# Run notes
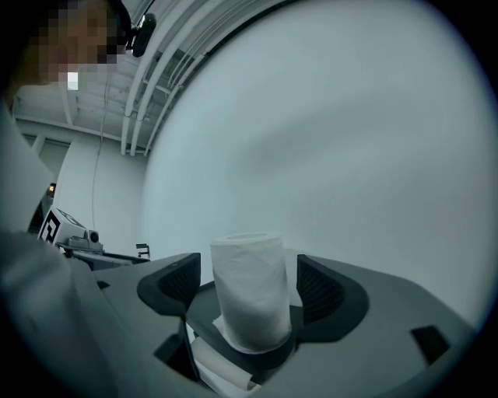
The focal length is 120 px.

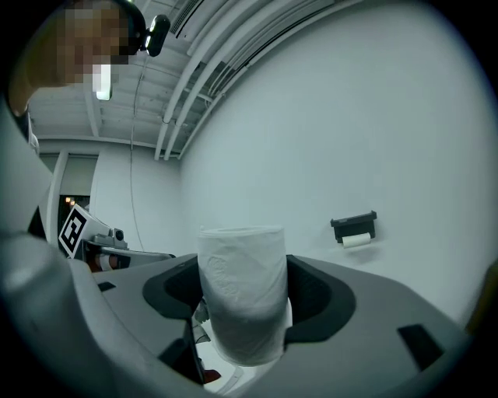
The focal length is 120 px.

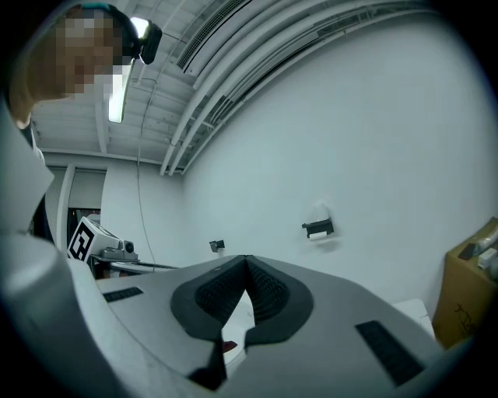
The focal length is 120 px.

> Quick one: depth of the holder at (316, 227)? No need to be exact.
698 mm
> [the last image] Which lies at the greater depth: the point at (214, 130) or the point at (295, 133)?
the point at (214, 130)
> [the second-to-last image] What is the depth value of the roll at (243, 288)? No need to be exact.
58 mm
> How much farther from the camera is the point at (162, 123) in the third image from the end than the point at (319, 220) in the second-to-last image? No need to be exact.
805 mm
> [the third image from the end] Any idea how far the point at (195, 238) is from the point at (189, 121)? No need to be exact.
490 mm
